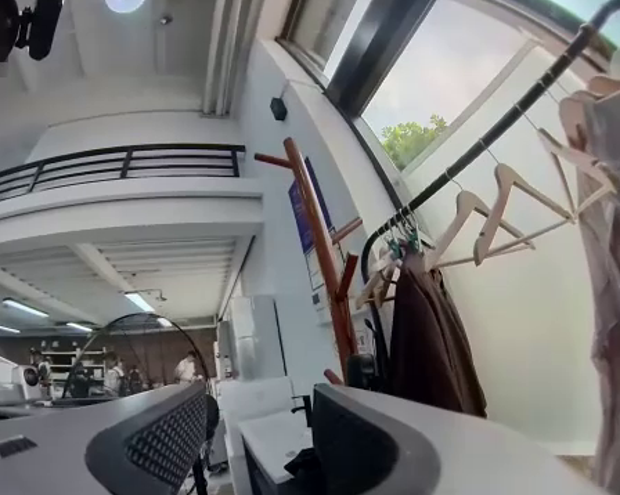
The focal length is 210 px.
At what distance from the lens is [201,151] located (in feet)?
7.166

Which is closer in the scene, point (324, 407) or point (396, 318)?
point (324, 407)

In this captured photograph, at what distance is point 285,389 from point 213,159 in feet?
7.972

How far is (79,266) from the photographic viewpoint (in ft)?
5.634

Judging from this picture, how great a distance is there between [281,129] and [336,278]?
1.404 metres

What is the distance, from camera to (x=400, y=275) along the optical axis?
369 mm

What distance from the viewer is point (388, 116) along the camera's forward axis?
110.3 cm

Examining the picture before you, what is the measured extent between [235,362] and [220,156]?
2.208 meters

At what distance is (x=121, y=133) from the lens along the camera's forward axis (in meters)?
1.911

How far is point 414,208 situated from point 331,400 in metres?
0.574

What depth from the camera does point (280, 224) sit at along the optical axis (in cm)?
148.5

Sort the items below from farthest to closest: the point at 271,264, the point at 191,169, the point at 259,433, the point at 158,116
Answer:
1. the point at 158,116
2. the point at 191,169
3. the point at 271,264
4. the point at 259,433

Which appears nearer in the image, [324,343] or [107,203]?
[324,343]

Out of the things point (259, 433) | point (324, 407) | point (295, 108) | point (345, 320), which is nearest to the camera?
point (324, 407)

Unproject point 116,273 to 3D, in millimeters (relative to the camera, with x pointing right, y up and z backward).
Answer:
(-2639, -271, -2117)

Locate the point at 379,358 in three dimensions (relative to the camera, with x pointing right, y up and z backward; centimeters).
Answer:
(23.1, -33.7, -60.0)

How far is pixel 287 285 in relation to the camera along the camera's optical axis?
139.5 cm

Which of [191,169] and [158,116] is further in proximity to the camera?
[158,116]

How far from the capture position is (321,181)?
1.017 metres

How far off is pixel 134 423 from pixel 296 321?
127.9cm

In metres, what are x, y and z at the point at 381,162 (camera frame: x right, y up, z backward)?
(0.364, 0.427, -1.050)

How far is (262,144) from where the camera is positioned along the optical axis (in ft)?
5.919

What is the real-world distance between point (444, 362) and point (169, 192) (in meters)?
1.913
